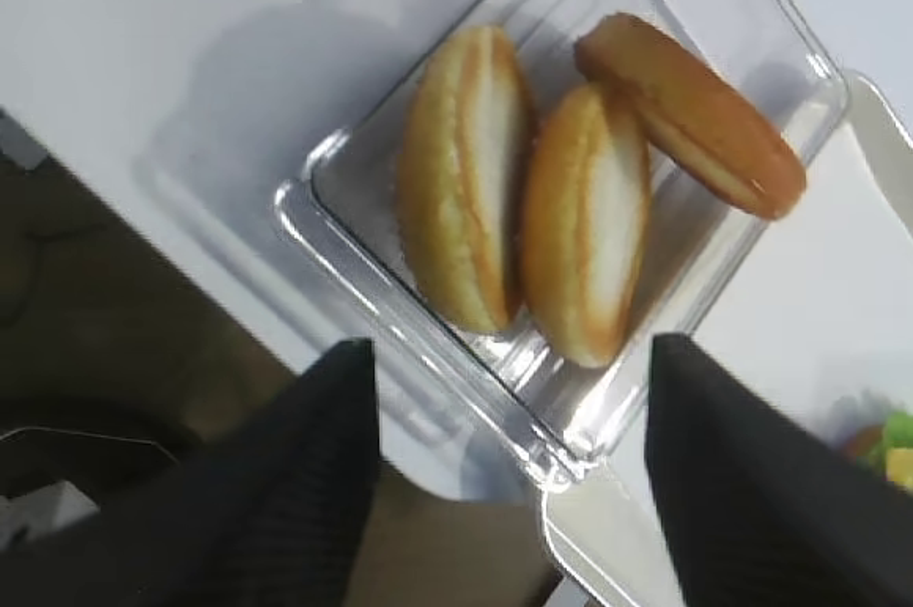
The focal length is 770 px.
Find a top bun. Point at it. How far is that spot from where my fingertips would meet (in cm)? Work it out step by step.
Where the fingertips would meet: pixel (512, 421), depth ≈ 12.1 cm
Top bun: pixel (691, 110), depth ≈ 23.1 cm
Ahead = object depth - fingertip depth = 23.1 - 12.1 = 11.0 cm
Right of the fingertips ≈ 5.5 cm
Down from the fingertips ≈ -6.8 cm
Total distance = √(ahead² + right² + down²) = √(11.0² + 5.5² + (-6.8)²) = 14.1 cm
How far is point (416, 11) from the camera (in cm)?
28.5
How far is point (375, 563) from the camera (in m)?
1.207
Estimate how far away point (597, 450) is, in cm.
25.6
